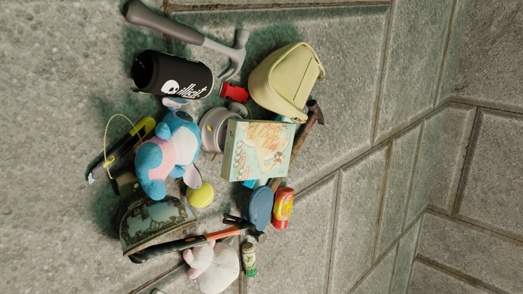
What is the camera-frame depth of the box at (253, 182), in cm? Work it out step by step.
Edge pixels: (285, 116), (249, 188)
Physical size parallel to the image plane ≈ 22.7 cm
Size in pixels = sqrt((285 - 249)^2 + (188 - 116)^2) = 80 px
Focal length ≈ 370 px
Depth = focal length * physical size / size in pixels = 370 * 22.7 / 80 = 105.0 cm
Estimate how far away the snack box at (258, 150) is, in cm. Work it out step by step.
Edge pixels: (223, 150), (291, 150)
Physical size parallel to the image plane ≈ 16.6 cm
Size in pixels = 291 - 223 = 68 px
Depth = focal length * physical size / size in pixels = 370 * 16.6 / 68 = 90.3 cm
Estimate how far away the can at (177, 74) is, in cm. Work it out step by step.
Edge pixels: (131, 67), (214, 83)
Physical size parallel to the image plane ≈ 16.5 cm
Size in pixels = sqrt((214 - 131)^2 + (83 - 67)^2) = 85 px
Depth = focal length * physical size / size in pixels = 370 * 16.5 / 85 = 71.8 cm
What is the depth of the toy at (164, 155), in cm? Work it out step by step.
Edge pixels: (163, 97), (164, 196)
Physical size parallel to the image plane ≈ 19.8 cm
Size in pixels = sqrt((164 - 163)^2 + (196 - 97)^2) = 99 px
Depth = focal length * physical size / size in pixels = 370 * 19.8 / 99 = 74.0 cm
